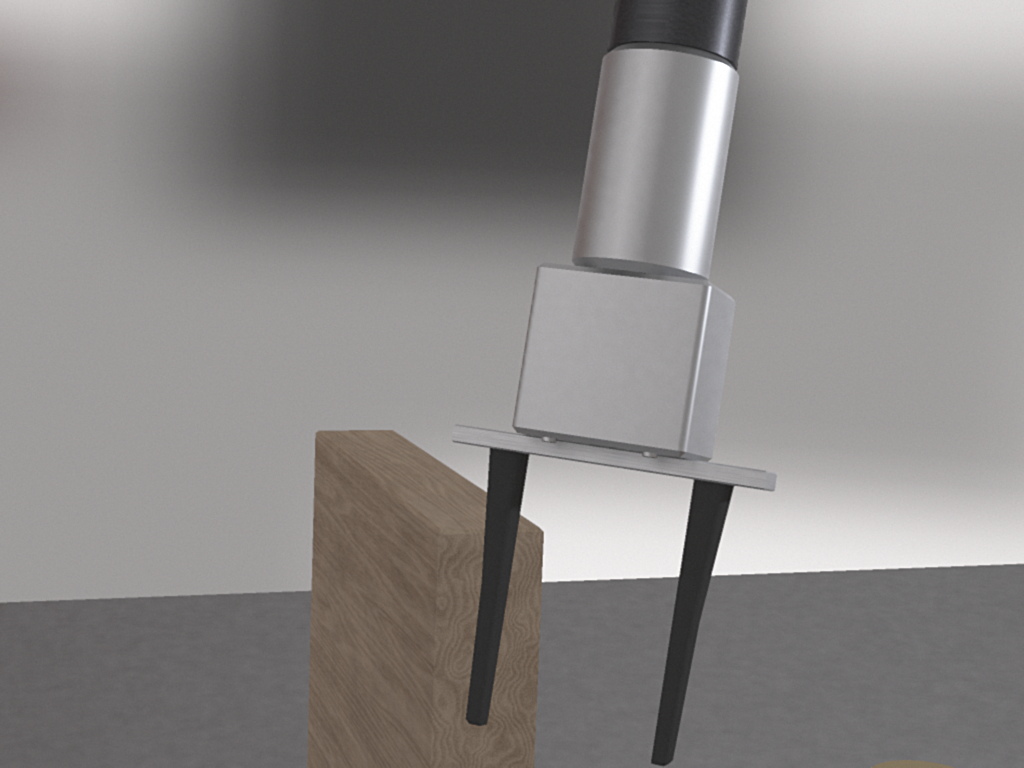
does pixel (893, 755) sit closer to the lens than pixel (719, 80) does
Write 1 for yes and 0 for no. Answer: 0
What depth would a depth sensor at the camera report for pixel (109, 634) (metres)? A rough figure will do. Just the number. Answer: 4.6
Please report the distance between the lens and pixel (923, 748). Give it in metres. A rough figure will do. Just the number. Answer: 3.9
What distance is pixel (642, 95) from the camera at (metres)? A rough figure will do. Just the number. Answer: 0.5
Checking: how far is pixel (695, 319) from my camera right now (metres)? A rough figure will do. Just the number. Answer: 0.5
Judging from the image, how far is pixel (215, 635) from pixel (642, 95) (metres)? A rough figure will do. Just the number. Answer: 4.3
